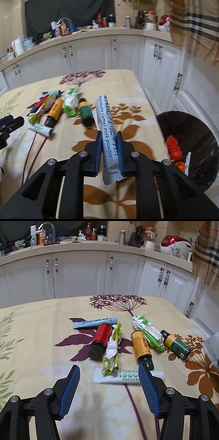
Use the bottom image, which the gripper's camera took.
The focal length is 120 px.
<question>camera distance: the white flat packet seen at (127, 376) less than the red-black bottle seen at (100, 340)?
(A) No
(B) Yes</question>
<answer>(B)</answer>
<question>depth from camera for the blue sachet seen at (95, 322)
(A) 1036 mm
(B) 237 mm
(C) 113 mm
(D) 495 mm</question>
<answer>(B)</answer>
<question>Along the viewing direction, how far away is the green-labelled bottle seen at (177, 345)?
(A) 382 mm
(B) 194 mm</question>
<answer>(B)</answer>
<question>Which of the crumpled green-white wrapper seen at (145, 328) and the orange bottle seen at (141, 348) is at the greater distance from the camera?
(A) the crumpled green-white wrapper
(B) the orange bottle</question>
<answer>(A)</answer>
<question>Which is nearer to us in this shot, pixel (54, 339) or pixel (118, 373)?
(A) pixel (54, 339)
(B) pixel (118, 373)</question>
<answer>(B)</answer>
<question>Depth reading at the floral cloth seen at (26, 362)?
(A) 60 mm
(B) 98 mm
(C) 257 mm
(D) 158 mm</question>
<answer>(D)</answer>
